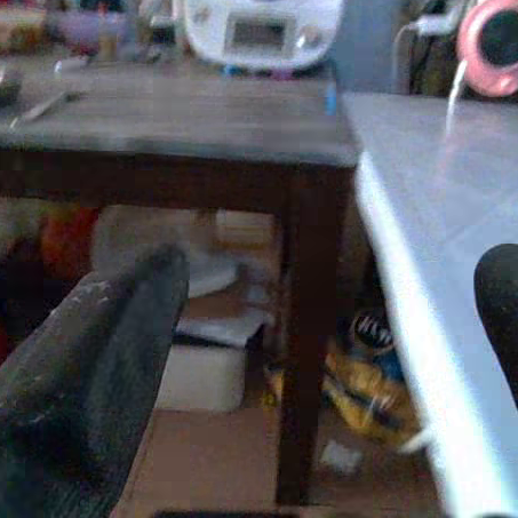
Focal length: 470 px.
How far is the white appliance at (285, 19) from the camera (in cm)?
83.1
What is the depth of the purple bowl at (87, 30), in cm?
86.2
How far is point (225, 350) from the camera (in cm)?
93.2
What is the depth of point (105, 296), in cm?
7.2
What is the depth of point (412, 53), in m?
0.90
